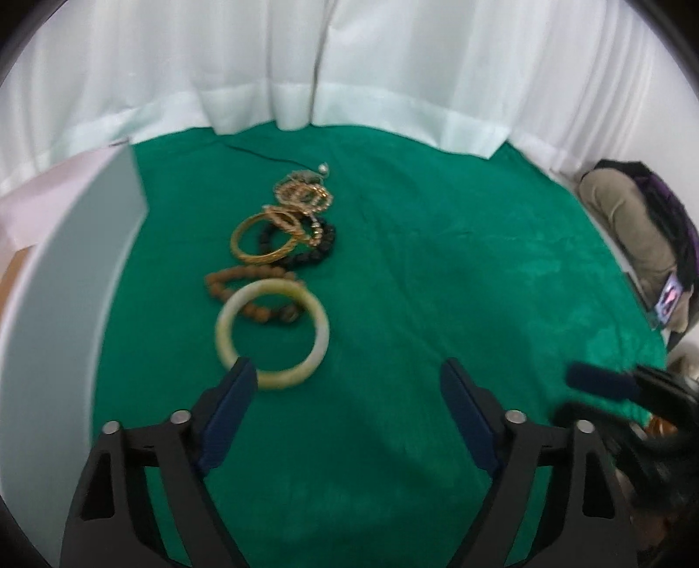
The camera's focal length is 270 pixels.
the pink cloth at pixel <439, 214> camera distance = Not found
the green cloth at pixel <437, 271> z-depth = 10 in
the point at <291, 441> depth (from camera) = 6 in
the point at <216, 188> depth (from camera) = 11 in
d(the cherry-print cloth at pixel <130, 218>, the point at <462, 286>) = No cherry-print cloth in view
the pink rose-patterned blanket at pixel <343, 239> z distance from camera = No pink rose-patterned blanket visible
